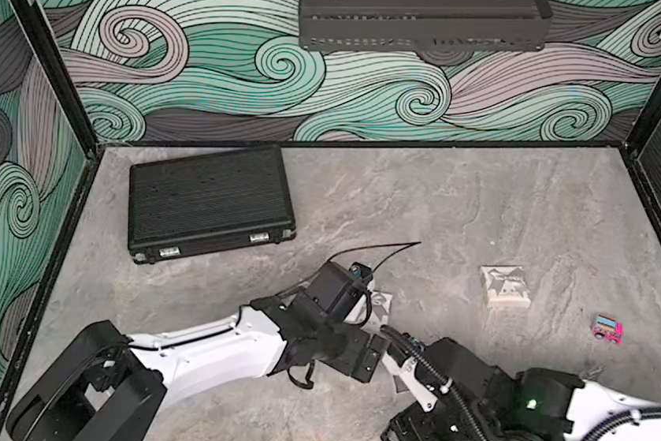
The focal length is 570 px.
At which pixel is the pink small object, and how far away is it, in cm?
(603, 327), 93.0 cm
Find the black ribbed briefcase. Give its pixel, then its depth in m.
(228, 199), 1.047 m
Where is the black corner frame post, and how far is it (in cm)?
(82, 122), 120.4 cm
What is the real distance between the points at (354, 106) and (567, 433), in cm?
80.6
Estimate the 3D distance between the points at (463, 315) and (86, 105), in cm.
86.7
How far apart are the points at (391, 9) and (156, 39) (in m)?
0.450
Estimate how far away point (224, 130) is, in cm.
124.0
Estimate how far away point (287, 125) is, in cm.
123.5
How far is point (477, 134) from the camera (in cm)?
126.2
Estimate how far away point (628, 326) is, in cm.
96.5
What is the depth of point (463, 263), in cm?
105.2
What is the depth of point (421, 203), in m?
1.150
